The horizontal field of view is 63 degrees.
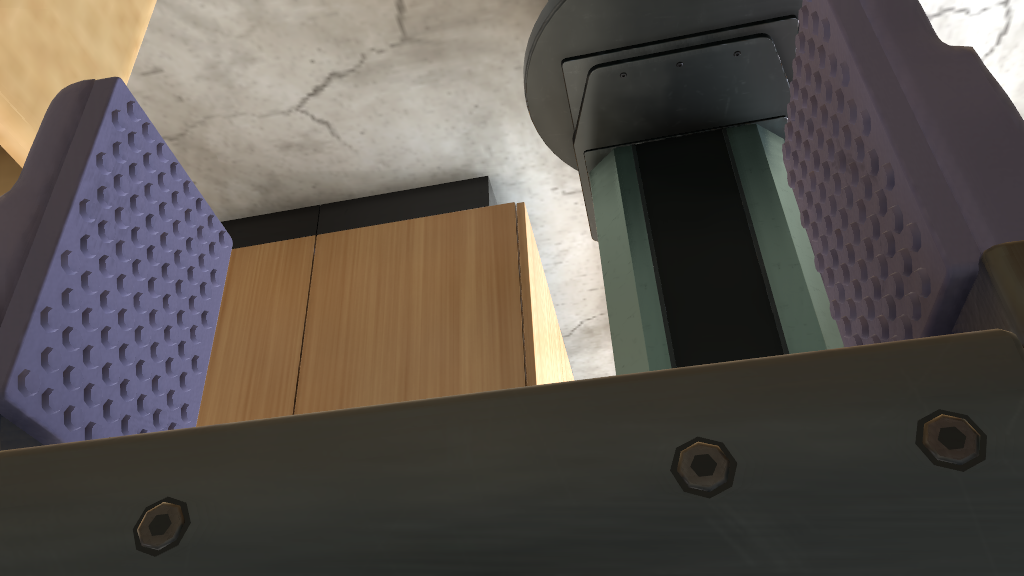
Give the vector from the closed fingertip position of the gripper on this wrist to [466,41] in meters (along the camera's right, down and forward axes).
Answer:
(-0.070, -0.385, 1.271)

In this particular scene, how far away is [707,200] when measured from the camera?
1157mm

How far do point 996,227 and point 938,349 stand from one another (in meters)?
0.020

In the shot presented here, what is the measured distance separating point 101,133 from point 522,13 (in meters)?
1.320

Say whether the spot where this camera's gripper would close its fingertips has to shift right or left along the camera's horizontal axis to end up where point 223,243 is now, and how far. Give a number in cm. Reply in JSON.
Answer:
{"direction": "left", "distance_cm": 4.4}

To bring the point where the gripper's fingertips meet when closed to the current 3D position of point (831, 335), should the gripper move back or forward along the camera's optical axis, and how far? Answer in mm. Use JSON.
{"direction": "forward", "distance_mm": 885}

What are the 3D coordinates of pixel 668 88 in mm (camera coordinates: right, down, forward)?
(218, -278, 1170)

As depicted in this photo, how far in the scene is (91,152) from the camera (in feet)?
0.360

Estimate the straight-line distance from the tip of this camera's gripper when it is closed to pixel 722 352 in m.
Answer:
0.930

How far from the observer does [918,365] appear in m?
0.065

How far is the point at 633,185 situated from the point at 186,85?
2.630 ft

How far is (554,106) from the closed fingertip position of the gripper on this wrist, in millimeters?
1107

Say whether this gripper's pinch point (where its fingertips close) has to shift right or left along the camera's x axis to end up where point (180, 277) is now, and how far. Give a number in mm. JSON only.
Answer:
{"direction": "left", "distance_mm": 45}

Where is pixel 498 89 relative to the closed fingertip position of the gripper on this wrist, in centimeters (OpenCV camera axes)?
(-1.8, -32.5, 135.5)

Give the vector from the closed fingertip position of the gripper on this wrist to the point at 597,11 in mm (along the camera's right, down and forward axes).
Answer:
(116, -331, 955)

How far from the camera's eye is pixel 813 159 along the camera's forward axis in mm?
116

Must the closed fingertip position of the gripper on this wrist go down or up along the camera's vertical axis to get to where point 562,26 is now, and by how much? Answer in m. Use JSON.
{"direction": "up", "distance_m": 0.317}

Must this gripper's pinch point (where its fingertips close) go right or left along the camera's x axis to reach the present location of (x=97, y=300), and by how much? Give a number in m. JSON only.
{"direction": "left", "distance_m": 0.047}

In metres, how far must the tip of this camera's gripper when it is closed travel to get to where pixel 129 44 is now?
0.144

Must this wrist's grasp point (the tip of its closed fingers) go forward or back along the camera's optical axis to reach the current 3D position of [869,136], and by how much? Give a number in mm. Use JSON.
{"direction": "back", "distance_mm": 34}
